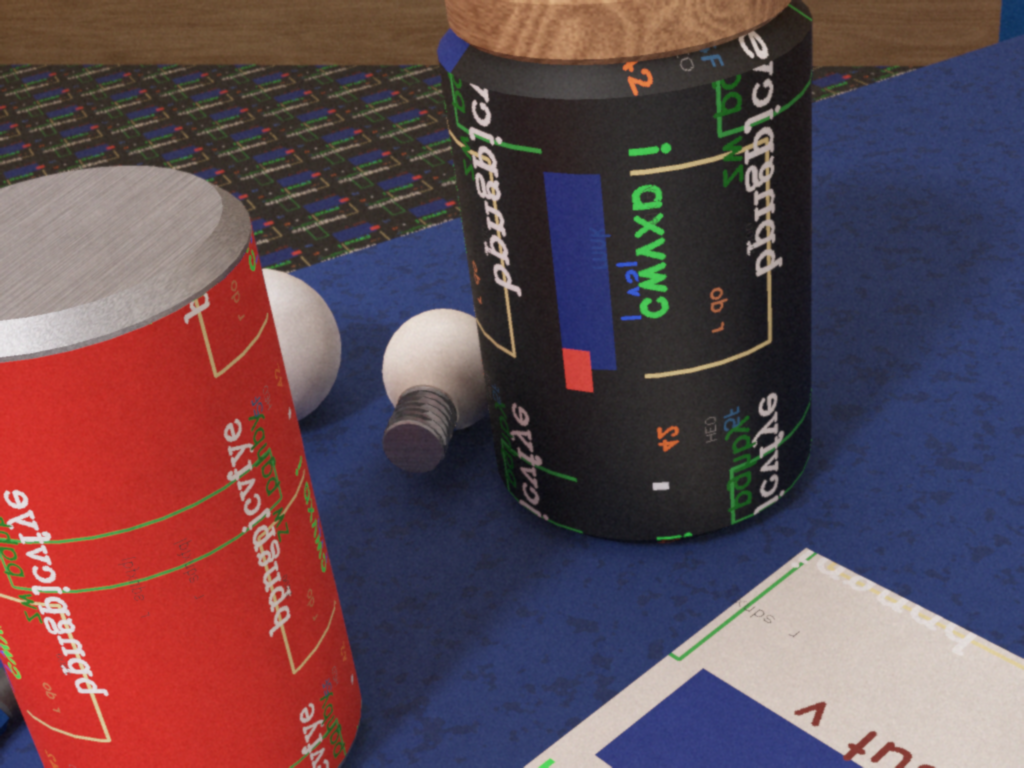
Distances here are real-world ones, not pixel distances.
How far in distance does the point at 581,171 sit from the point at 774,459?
92 millimetres

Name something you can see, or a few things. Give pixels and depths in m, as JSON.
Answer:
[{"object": "bulb", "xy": [432, 387], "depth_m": 0.370}]

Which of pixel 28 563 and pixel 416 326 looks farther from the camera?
pixel 416 326

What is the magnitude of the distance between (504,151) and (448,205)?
2.346 meters

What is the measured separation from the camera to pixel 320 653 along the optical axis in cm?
27.5

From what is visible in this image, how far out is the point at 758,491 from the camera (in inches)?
13.26

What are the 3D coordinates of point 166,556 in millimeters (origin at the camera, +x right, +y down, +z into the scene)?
(-58, 29, 238)

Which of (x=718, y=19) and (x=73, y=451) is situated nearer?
(x=73, y=451)

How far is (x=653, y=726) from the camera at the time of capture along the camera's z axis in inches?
11.55

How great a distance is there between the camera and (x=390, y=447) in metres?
0.361

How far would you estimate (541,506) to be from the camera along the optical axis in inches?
13.60

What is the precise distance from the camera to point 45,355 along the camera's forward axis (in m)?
0.214

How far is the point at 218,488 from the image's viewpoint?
0.239 m

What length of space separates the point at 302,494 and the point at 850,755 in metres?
0.121

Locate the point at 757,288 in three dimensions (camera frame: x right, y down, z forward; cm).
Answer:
(5.4, -2.1, 30.8)

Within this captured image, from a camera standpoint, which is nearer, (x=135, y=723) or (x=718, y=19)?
(x=135, y=723)

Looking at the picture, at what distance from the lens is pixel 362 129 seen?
117.80 inches

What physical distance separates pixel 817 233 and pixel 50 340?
313 mm
